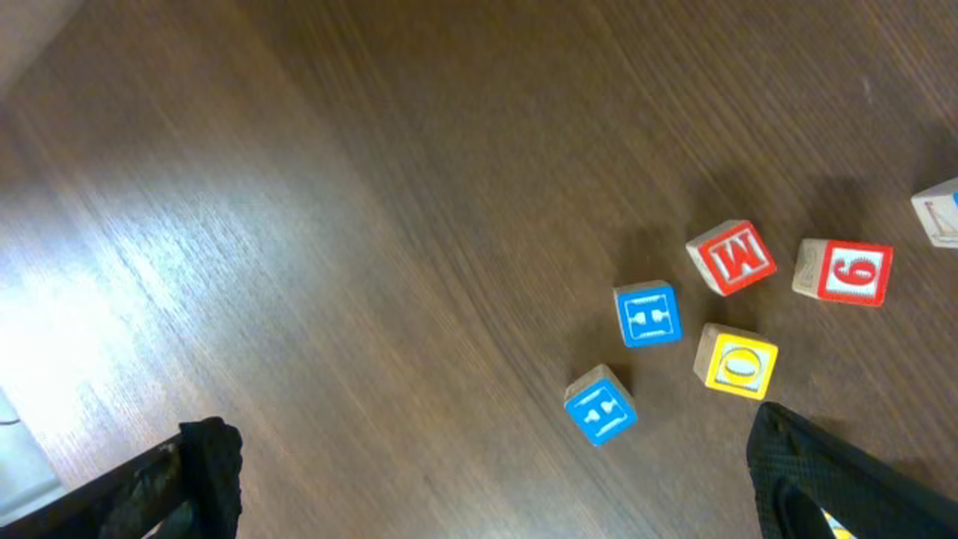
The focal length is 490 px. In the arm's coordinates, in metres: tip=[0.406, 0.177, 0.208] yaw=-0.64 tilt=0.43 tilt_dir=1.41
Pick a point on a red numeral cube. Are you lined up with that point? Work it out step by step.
Red numeral cube: at (846, 273)
Where the gripper would land: (549, 299)
Error right in the image ~ 0.148 m
Error up in the image ~ 0.023 m
Image right, in the arm's axes = (cos(yaw), sin(yaw)) = (cos(-0.64), sin(-0.64)) = (0.802, -0.597)
Image up, in the arm's axes = (-sin(yaw), cos(yaw)) = (0.597, 0.802)
Move = error right * image right + error up * image up = 0.148 * (0.802, -0.597) + 0.023 * (0.597, 0.802) = (0.132, -0.070) m
Target = tip + move = (0.406, 0.177) + (0.132, -0.070) = (0.538, 0.107) m
Distance to move = sqrt(0.132**2 + (-0.070)**2) = 0.149 m
Lined up (within 0.02 m)? 0.149 >= 0.02, so no
